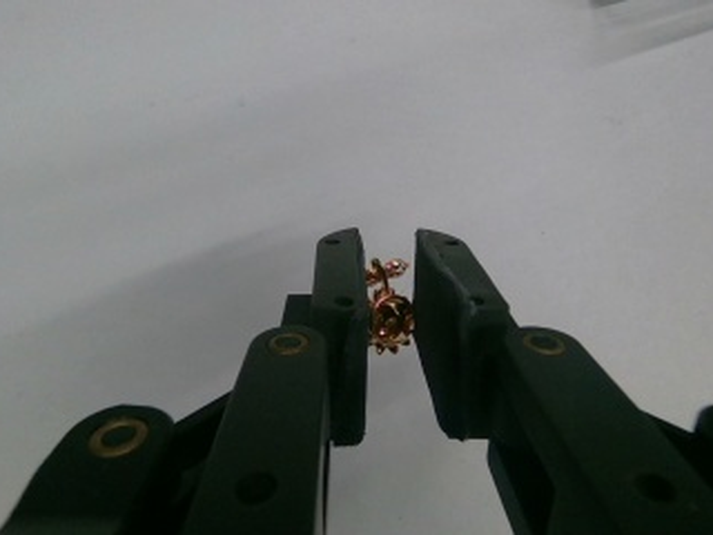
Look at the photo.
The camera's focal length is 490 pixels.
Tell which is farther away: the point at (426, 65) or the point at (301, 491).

point at (426, 65)

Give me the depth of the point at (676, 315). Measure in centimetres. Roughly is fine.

17

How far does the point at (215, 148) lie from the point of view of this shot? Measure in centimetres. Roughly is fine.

15

